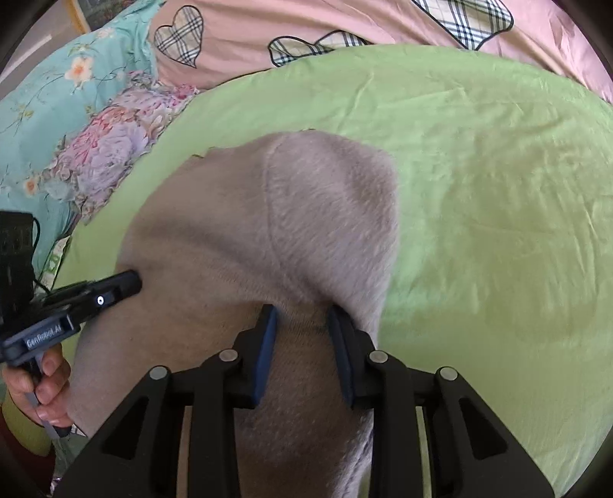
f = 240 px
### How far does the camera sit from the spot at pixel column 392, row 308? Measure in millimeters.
129 mm

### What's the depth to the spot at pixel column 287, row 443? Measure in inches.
3.0 in

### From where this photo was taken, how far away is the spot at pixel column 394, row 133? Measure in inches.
8.1 in

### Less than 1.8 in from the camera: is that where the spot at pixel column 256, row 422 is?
no

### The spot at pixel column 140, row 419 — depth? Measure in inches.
1.8 in

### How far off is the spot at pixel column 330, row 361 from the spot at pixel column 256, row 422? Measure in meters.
0.043 m

